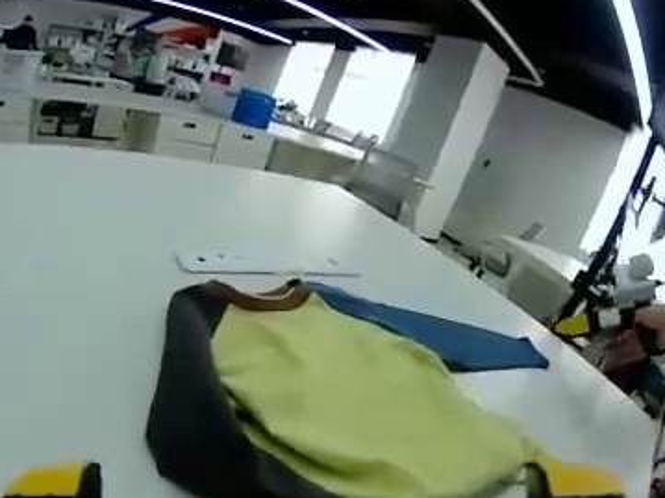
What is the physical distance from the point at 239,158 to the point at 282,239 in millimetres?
1998

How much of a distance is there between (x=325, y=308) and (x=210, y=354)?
216 millimetres

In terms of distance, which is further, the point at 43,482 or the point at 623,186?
the point at 623,186

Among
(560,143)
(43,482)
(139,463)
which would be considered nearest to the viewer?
(43,482)

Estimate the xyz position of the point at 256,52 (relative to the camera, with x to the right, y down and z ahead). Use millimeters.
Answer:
(-1374, -3807, 6725)

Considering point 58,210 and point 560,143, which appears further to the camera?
point 560,143

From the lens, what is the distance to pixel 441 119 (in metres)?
4.416

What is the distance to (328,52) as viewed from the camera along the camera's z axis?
6456mm

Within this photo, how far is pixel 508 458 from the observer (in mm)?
288

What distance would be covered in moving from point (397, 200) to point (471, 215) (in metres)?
2.660

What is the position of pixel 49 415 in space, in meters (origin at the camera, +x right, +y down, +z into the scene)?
(-0.186, 0.103, 0.189)

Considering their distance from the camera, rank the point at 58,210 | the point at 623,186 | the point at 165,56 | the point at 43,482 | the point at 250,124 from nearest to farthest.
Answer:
the point at 43,482 → the point at 58,210 → the point at 250,124 → the point at 623,186 → the point at 165,56

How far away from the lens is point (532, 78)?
14.755ft

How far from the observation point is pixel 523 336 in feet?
2.246

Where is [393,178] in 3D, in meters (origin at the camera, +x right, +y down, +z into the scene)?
(0.486, -0.567, 3.064)

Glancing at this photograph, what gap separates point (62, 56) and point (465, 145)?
5.617 meters

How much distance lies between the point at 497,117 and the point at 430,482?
5726 mm

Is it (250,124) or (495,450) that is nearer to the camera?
(495,450)

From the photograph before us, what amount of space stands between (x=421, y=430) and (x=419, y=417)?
0.018m

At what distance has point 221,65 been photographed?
15.909 feet

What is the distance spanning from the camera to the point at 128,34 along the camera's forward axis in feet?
14.972

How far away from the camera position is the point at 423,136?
15.070 feet

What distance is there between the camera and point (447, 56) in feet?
14.359
